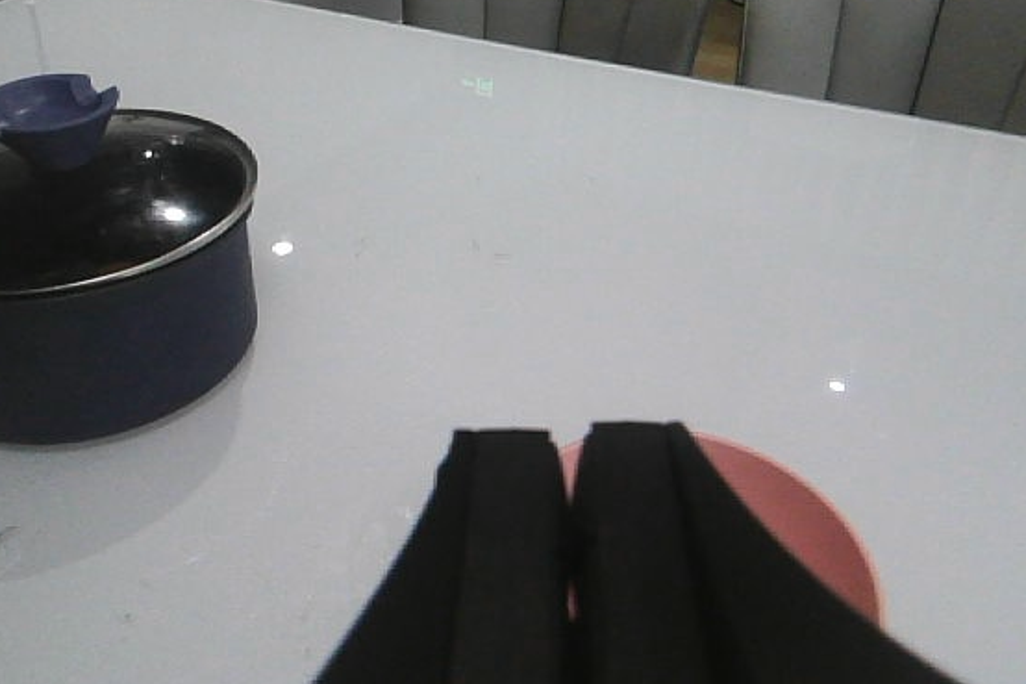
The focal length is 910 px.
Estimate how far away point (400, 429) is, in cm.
44.9
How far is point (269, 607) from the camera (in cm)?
35.8
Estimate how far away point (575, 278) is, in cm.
57.7
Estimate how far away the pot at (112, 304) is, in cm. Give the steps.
Physical size ≈ 16.0 cm
Edge pixels: (109, 89), (109, 432)
Size in the image = 432 - 89 = 343 px
Distance from the camera = focal length × physical size / size in the image = 910 × 16.0 / 343 = 42.4 cm
